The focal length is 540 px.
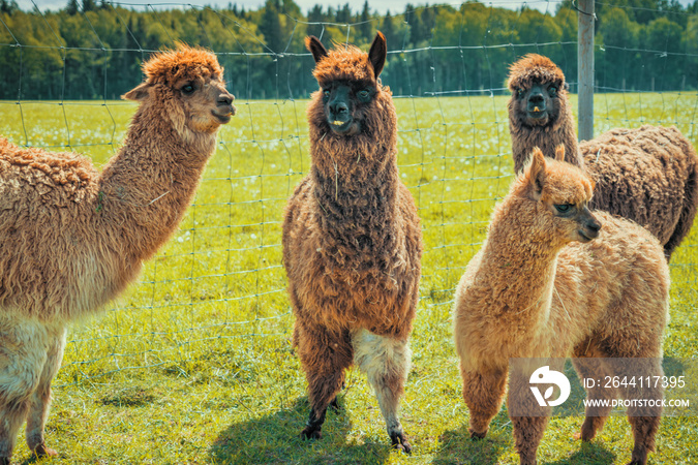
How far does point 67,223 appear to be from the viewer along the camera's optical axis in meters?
3.01

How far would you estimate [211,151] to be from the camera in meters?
3.43

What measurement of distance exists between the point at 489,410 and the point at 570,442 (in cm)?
68

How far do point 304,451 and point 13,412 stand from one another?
1.69m

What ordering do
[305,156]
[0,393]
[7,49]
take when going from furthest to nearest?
[305,156], [7,49], [0,393]

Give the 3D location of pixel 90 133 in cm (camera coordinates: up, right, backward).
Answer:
(244, -637, -1319)

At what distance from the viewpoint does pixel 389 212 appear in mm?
3268

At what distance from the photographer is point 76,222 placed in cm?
303

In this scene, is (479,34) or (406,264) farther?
(479,34)

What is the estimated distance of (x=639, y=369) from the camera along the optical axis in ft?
11.1

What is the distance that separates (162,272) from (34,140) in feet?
20.6

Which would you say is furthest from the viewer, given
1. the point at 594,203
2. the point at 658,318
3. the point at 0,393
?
the point at 594,203

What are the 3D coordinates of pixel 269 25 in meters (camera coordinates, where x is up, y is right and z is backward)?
(5.53, -2.12, -14.31)

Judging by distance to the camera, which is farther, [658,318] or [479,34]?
[479,34]

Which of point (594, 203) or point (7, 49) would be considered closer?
point (594, 203)

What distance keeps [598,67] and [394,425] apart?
36.0 ft

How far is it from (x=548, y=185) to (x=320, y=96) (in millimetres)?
1409

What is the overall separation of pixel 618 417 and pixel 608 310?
1.04 metres

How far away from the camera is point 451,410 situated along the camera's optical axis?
3.89 metres

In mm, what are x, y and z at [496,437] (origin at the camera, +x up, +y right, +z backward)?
(-1382, 995, -3608)

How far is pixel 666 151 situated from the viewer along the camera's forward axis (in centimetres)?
519

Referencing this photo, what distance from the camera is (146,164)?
10.6ft

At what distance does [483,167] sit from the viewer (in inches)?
472
